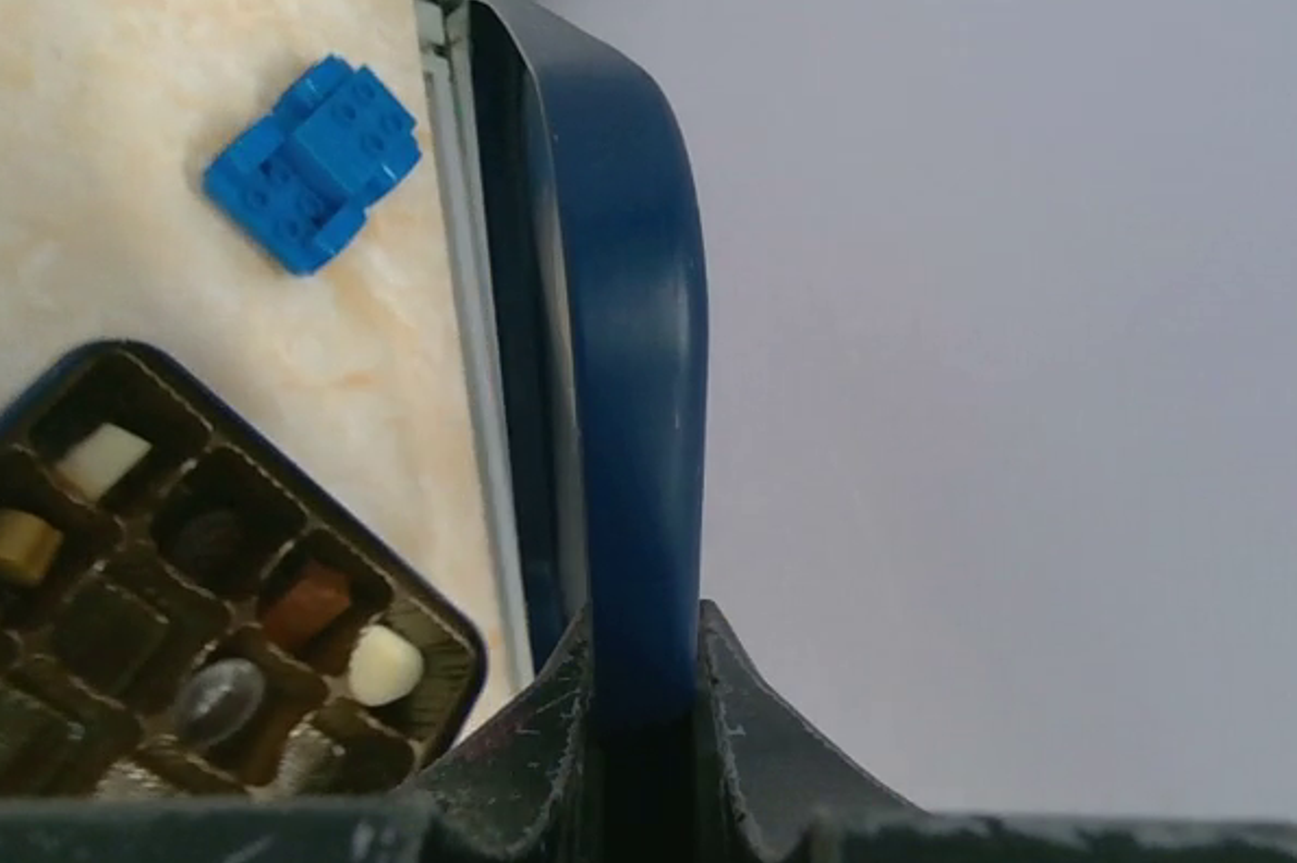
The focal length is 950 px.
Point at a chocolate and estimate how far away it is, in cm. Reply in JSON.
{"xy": [317, 596], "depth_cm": 34.5}
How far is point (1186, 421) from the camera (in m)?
0.306
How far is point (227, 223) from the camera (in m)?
0.383
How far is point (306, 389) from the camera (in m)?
0.397
